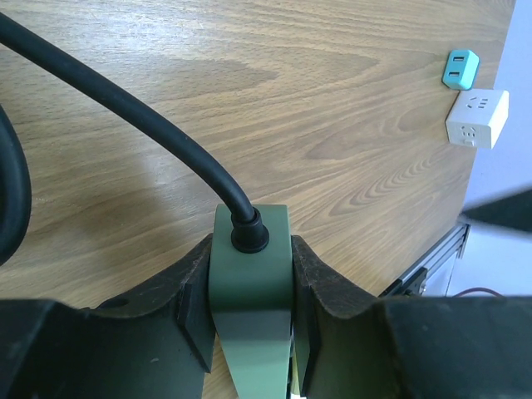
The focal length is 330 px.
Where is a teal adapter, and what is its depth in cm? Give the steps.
Pixel: (459, 68)
Endpoints: (445, 65), (476, 74)
Apparent span = √((476 - 445)² + (74 - 65)²) = 32 px
True span ≈ 4.2 cm
Depth = focal length · true span / apparent span = 330 · 4.2 / 32 = 43.3 cm
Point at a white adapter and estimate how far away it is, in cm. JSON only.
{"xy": [475, 119], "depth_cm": 43.7}
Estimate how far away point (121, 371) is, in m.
0.054
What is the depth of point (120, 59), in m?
0.147
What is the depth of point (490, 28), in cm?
48.3
